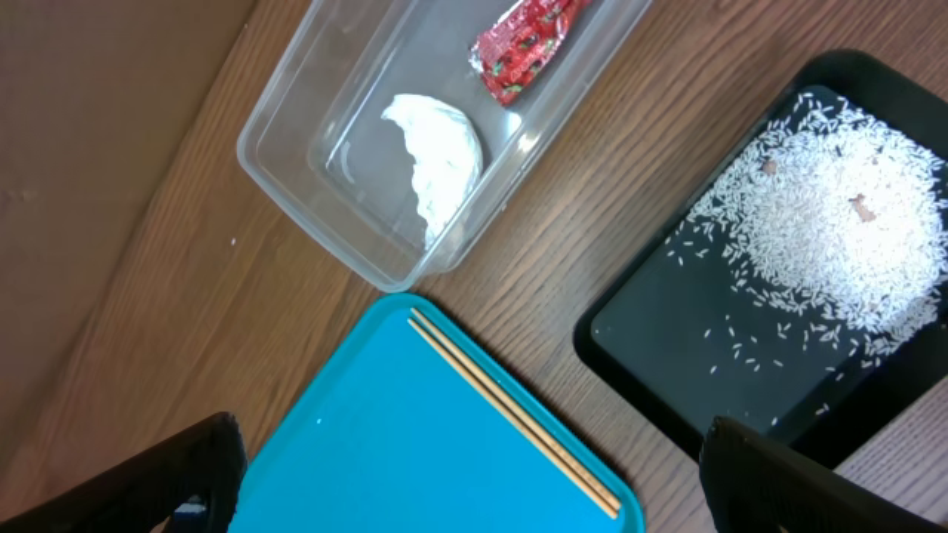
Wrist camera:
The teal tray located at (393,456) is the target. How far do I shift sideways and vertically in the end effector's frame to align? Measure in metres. left: 0.075, down: 0.285
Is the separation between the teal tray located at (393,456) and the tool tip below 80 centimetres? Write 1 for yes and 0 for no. 1
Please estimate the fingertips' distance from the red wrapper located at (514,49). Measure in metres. 0.352
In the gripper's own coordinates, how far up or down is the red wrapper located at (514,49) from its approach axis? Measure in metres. up: 0.069
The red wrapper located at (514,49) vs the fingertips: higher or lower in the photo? higher
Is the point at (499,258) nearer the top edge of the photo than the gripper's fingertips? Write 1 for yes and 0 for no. 1
